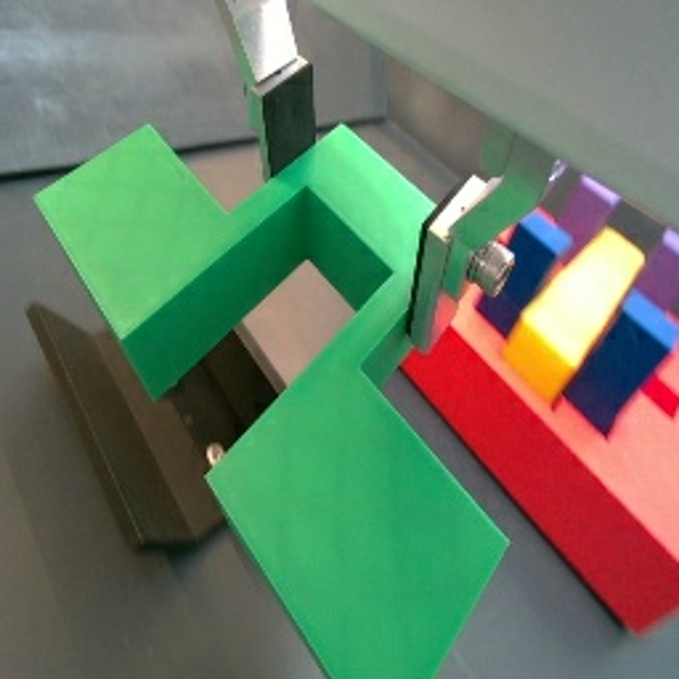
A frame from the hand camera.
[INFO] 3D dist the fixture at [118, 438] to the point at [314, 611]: 5.7 in
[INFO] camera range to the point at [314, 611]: 3.7 in
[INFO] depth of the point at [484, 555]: 3.8 in
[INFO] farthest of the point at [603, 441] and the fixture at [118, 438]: the point at [603, 441]
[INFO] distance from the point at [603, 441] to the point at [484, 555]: 7.9 in
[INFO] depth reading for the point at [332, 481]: 4.1 in
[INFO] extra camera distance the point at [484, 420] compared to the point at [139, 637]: 3.8 in
